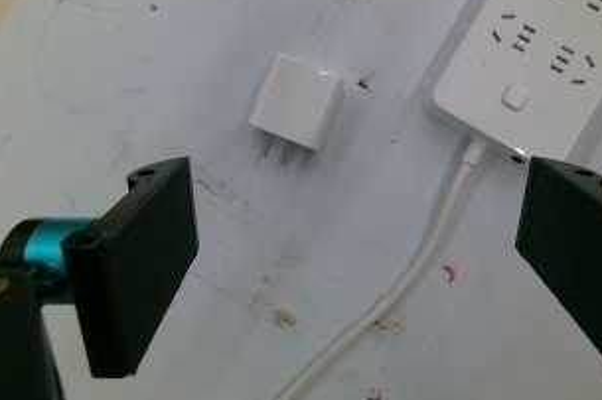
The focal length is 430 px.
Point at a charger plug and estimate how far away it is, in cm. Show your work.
Position in the image: (293, 103)
Edges: (262, 87), (335, 117)
Size in the image = sqrt((335 - 262)**2 + (117 - 87)**2) = 79 px
True size ~ 5.0 cm
Distance from the camera = focal length * true size / size in the image = 430 * 5.0 / 79 = 27.2 cm
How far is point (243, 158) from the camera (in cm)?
28.8
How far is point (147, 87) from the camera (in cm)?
29.5
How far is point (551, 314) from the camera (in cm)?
27.0
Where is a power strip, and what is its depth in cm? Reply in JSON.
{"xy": [561, 34], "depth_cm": 24.8}
